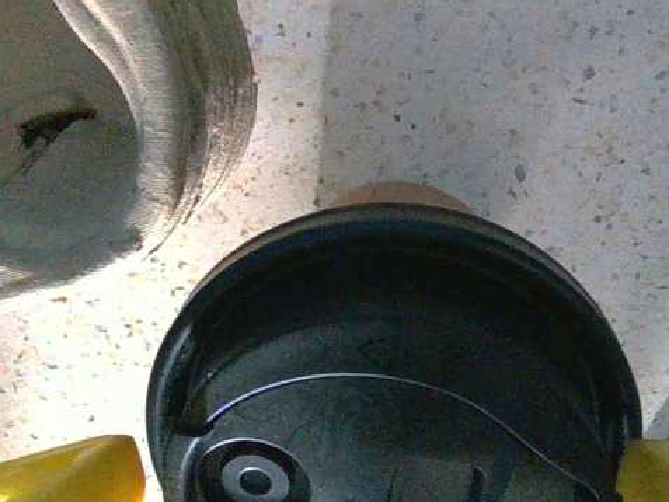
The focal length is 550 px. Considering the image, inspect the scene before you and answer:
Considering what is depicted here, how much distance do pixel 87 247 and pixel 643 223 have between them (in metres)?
0.156

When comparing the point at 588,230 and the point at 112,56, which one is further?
the point at 588,230

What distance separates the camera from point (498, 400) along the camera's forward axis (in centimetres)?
7.7

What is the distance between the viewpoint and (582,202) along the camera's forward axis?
16.7 centimetres

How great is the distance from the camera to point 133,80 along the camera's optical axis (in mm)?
91

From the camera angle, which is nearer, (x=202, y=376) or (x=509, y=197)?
(x=202, y=376)

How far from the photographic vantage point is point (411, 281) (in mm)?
82

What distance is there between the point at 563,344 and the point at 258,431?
5.0cm

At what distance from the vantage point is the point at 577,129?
0.160m

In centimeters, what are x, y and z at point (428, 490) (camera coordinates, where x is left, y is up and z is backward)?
(-1.5, -3.9, -8.6)

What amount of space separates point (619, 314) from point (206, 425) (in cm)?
14.9

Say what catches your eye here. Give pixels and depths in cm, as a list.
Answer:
- lidded kraft cup [392,408]: 7.9 cm

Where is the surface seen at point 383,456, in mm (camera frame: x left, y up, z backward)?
(-8, -32, -83)

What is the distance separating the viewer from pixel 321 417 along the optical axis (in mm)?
81

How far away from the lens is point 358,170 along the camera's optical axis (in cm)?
17.3

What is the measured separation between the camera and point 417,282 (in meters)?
0.082

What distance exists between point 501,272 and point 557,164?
0.095 metres

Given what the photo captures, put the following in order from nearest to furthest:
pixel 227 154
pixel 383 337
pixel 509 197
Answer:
1. pixel 383 337
2. pixel 227 154
3. pixel 509 197
